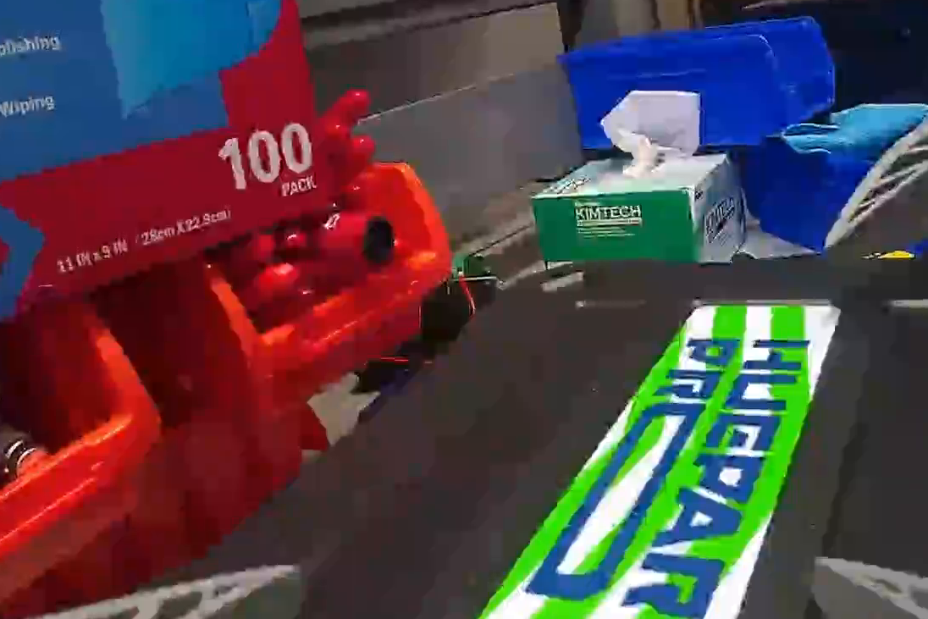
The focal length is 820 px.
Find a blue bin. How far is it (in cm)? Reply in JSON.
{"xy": [764, 77], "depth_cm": 55.3}
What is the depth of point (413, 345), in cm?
49.6
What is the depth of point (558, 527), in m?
0.154
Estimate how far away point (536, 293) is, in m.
0.272
